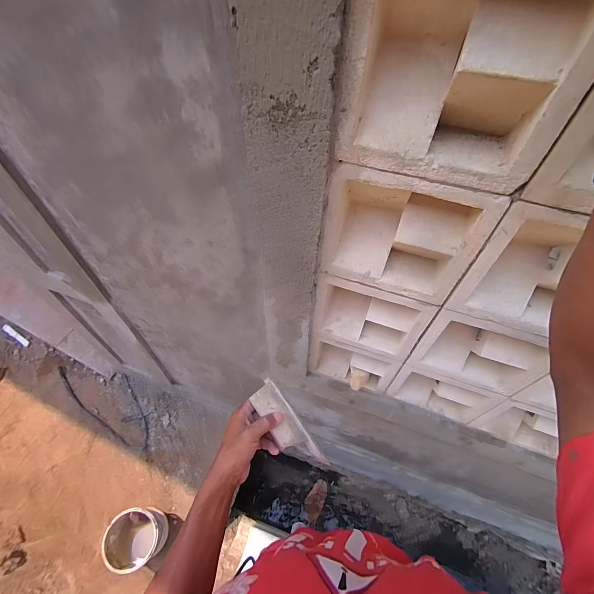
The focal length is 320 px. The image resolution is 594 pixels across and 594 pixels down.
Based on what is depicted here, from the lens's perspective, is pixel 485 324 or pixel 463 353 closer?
pixel 485 324

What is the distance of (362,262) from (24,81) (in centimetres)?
52.9

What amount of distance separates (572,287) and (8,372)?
2.041 meters

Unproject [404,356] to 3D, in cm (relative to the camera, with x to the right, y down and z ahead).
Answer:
(21.2, 11.7, 63.3)

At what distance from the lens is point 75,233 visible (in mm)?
712

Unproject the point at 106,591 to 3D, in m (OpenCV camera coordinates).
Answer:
(-0.642, 0.993, 1.084)

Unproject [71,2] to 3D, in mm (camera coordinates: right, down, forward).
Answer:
(-235, -306, 334)

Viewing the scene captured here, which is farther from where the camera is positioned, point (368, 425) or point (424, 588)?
point (368, 425)

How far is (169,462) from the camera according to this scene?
1341 millimetres

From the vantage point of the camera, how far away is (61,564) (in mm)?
1102

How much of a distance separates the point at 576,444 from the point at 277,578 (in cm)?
26.5

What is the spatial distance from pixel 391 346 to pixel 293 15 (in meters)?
0.558

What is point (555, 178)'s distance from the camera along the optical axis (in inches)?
12.14

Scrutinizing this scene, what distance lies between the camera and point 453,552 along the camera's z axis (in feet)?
4.914

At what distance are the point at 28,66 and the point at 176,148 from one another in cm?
20.7

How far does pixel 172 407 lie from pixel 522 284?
4.745ft

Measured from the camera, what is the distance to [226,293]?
68.0 cm

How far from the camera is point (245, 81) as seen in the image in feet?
1.070

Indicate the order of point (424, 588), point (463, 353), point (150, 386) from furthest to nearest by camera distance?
point (150, 386)
point (463, 353)
point (424, 588)

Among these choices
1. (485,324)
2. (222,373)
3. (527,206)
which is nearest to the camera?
(527,206)

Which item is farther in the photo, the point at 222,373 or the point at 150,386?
the point at 150,386

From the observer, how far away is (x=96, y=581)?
3.608ft

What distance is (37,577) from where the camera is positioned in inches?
41.56
